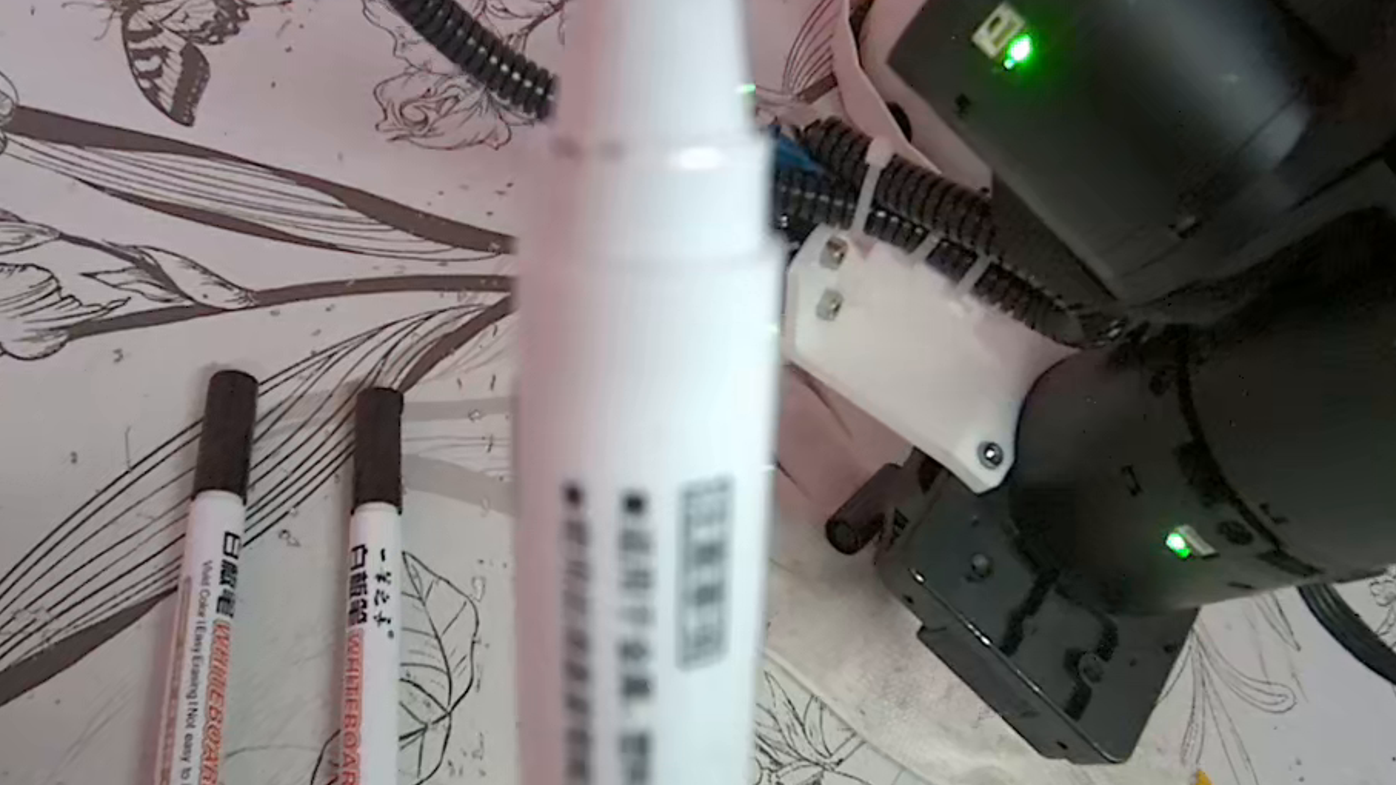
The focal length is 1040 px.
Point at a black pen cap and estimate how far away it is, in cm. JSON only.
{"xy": [236, 397], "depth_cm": 27.8}
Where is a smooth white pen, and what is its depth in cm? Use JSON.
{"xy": [645, 243], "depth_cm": 4.7}
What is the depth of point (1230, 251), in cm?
15.3
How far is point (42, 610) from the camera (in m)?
0.249
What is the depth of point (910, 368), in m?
0.234
